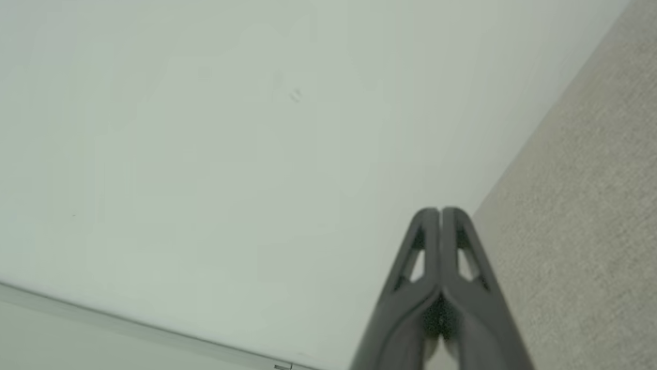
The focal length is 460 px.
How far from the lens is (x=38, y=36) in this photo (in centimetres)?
71.0

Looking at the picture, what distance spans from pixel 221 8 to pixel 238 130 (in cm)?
17.2

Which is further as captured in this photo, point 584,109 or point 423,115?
point 423,115

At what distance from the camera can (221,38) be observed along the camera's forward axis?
647 millimetres

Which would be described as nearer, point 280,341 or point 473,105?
point 473,105

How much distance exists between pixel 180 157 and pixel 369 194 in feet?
0.97

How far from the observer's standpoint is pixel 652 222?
20.5 centimetres

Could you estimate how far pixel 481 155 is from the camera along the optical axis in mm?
644

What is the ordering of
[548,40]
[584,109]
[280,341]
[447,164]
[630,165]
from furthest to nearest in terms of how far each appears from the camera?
[280,341] > [447,164] > [548,40] > [584,109] > [630,165]

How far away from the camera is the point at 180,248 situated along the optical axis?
0.91 m

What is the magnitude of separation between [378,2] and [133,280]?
698mm

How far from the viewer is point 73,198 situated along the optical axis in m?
0.85

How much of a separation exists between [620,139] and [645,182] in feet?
0.15

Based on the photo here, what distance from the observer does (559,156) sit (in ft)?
1.10

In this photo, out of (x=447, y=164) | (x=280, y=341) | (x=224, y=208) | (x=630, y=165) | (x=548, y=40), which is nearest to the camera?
(x=630, y=165)

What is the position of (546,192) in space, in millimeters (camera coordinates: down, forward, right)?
(5, 329, 166)

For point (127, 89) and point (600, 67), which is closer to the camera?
point (600, 67)

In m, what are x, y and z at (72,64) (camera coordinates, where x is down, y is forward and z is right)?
(-0.166, 0.723, -0.346)

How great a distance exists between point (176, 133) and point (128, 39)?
0.14 metres

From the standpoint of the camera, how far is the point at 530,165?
1.274ft

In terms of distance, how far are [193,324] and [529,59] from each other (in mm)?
851

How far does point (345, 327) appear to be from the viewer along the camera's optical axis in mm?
948

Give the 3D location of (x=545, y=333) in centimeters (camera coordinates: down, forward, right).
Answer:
(9.2, 26.1, 13.2)
